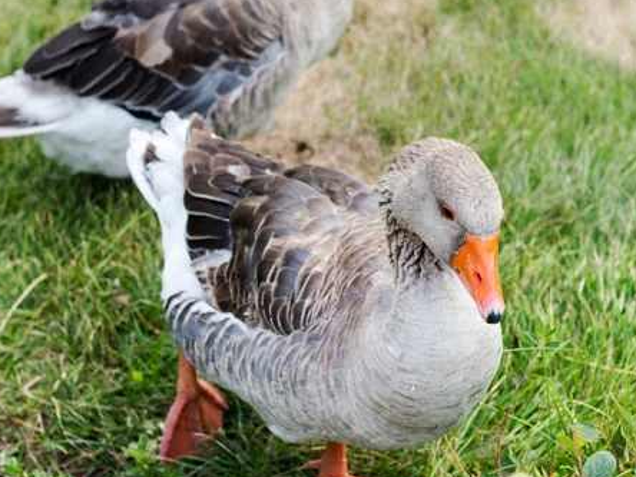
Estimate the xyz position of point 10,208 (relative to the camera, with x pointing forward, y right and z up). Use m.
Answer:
(4.50, -1.37, 0.13)

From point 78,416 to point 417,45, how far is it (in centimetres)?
286

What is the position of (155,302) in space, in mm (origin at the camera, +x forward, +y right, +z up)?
(3948, -636, -252)

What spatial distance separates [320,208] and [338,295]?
433mm

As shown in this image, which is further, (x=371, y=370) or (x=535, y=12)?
(x=535, y=12)

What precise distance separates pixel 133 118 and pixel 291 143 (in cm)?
91

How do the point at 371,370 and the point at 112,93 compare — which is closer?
the point at 371,370

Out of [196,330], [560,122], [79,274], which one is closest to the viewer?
[196,330]

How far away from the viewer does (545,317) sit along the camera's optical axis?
140 inches

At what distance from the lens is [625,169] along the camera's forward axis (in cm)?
446

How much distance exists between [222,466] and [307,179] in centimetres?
103

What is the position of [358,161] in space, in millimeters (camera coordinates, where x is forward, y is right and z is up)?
(4775, 191, 363)

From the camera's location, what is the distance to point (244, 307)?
3176 millimetres

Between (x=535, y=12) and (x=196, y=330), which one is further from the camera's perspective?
(x=535, y=12)

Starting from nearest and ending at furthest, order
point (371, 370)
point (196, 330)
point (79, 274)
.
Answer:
point (371, 370) → point (196, 330) → point (79, 274)

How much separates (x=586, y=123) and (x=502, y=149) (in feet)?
1.94

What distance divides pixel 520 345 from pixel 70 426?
1620mm

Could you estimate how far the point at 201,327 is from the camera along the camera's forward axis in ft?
10.7

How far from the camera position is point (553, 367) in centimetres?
345

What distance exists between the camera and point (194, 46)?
4.28m

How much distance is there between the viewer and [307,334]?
9.50 feet

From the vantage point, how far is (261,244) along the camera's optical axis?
124 inches

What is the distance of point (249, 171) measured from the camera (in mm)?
3484
